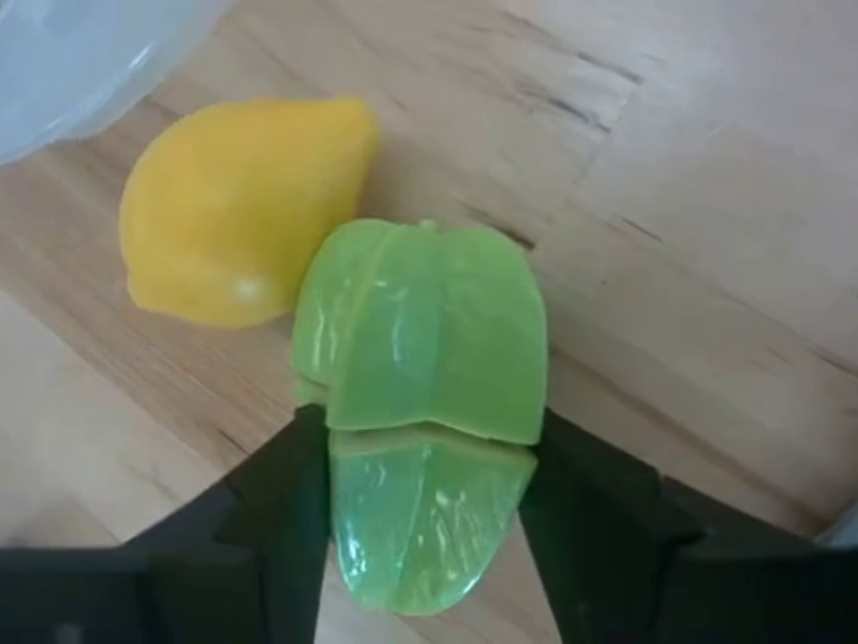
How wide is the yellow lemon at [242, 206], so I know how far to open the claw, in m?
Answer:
Best guess: 0.044 m.
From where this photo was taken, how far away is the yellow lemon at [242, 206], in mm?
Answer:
It's roughly 102 mm from the lens.
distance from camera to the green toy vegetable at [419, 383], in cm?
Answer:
Depth: 8.8 cm.
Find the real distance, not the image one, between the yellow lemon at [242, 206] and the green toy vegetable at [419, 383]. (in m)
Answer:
Close to 0.044 m.
